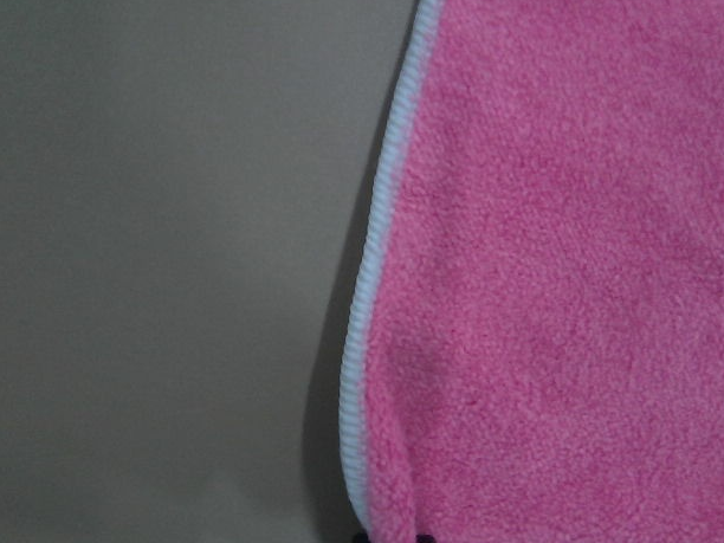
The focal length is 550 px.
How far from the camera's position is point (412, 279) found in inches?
5.91

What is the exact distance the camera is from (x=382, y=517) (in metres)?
0.14

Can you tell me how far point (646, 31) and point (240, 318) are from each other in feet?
0.46

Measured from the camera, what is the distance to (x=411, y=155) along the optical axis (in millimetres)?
147

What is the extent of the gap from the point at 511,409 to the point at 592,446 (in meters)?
0.03

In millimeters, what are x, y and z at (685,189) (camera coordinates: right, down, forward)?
(95, -24, 161)

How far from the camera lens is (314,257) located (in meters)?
0.15

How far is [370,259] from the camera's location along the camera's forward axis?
0.15 meters

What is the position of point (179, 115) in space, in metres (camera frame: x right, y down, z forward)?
(-0.046, -0.040, 0.139)

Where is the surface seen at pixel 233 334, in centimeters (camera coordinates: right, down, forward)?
(-3.4, 1.7, 14.5)

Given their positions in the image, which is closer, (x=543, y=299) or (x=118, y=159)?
(x=118, y=159)

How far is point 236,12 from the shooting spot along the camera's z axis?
0.461 ft

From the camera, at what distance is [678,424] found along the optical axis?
0.553 ft

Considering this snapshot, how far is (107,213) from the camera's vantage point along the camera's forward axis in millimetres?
137

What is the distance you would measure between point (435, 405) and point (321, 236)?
5.6cm

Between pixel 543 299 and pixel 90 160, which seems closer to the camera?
pixel 90 160

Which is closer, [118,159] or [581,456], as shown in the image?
[118,159]

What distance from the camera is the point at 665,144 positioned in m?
0.16

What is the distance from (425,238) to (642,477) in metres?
0.10

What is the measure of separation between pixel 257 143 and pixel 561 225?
0.288 ft

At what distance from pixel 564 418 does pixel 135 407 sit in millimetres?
119
